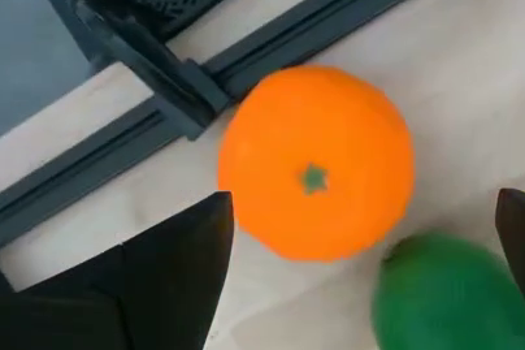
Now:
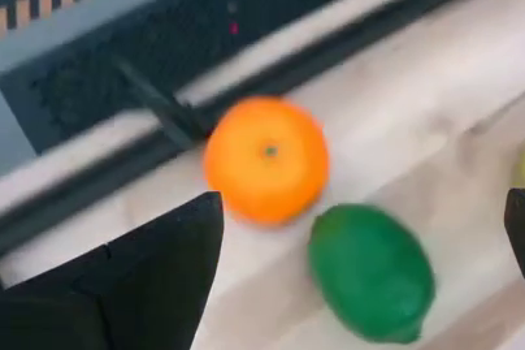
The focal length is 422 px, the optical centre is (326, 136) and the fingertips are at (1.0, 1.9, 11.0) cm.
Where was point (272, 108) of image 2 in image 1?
[316, 94]
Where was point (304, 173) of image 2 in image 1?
[368, 212]
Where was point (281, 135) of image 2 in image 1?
[332, 149]
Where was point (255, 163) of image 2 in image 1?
[290, 193]
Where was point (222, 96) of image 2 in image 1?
[246, 50]
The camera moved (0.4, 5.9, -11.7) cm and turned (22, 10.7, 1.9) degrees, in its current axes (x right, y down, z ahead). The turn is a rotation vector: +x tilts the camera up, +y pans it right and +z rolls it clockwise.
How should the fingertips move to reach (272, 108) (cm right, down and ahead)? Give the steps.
Same point in image 1: (316, 94)
Lens distortion: small
Corrected for the turn = (316, 94) rotated by (-22, -10.7, -1.9) degrees = (234, 263)
Parallax in y = 263 − 108 = 155 px
Pixels from centre = 263 − 136 = 127 px
Depth = (focal length × move down − pixels from centre × move ahead) / parallax = (422 × 5.9 − 127 × (-11.7)) / 155 = (2489.8 − (-1485.9)) / 155 = 3975.7 / 155 = 25.6 cm
Right of the camera = (x − centre x) × depth / focal length = (272 − 326) × 25.6 / 422 = -3.3 cm
Down from the camera = (y − centre y) × depth / focal length = (108 − 136) × 25.6 / 422 = -1.7 cm
Offset = (right, down, depth) − fingertips = (-3.3, -1.7, 25.6) − (1.0, 1.9, 11.0) = (-4.3, -3.6, 14.6) cm
Would closing now pinch that exact spot? no
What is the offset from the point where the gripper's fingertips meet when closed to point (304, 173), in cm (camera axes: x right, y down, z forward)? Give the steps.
Same point in image 1: (368, 212)
Lens distortion: small
Corrected for the turn = (368, 212) rotated by (-22, -10.7, -1.9) degrees = (294, 402)
Parallax in y = 402 − 173 = 229 px
Pixels from centre = 402 − 136 = 266 px
Depth = (focal length × move down − pixels from centre × move ahead) / parallax = (422 × 5.9 − 266 × (-11.7)) / 229 = (2489.8 − (-3112.2)) / 229 = 5602 / 229 = 24.5 cm
Right of the camera = (x − centre x) × depth / focal length = (304 − 326) × 24.5 / 422 = -1.3 cm
Down from the camera = (y − centre y) × depth / focal length = (173 − 136) × 24.5 / 422 = 2.1 cm
Offset = (right, down, depth) − fingertips = (-1.3, 2.1, 24.5) − (1.0, 1.9, 11.0) = (-2.3, 0.2, 13.5) cm
Would closing now pinch that exact spot? no
